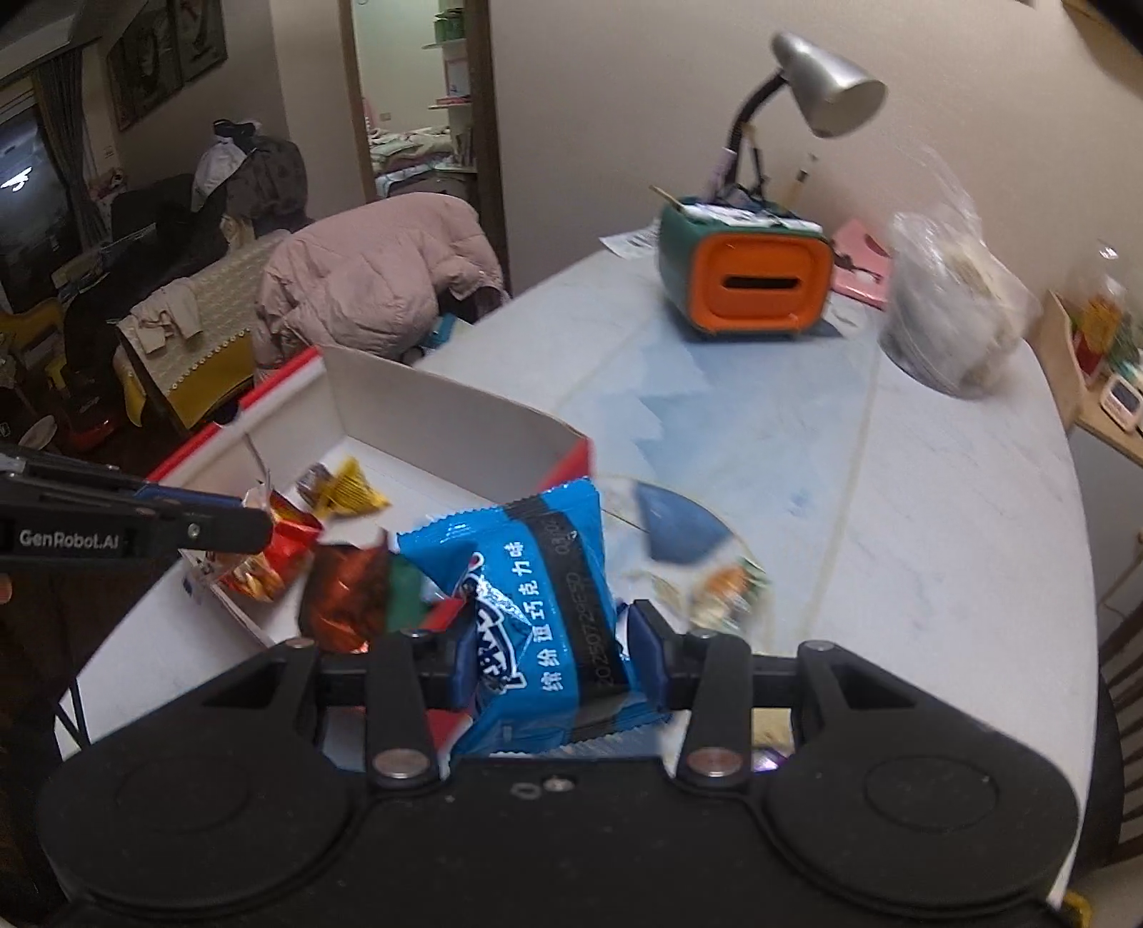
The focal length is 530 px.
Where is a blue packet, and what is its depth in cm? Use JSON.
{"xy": [526, 565], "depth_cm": 13.1}
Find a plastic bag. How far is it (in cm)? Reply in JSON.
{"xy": [958, 310], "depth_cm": 46.9}
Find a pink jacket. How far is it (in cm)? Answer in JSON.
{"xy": [358, 278], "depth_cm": 94.5}
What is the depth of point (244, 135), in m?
1.405
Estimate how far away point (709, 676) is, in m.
0.078
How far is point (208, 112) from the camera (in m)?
1.546
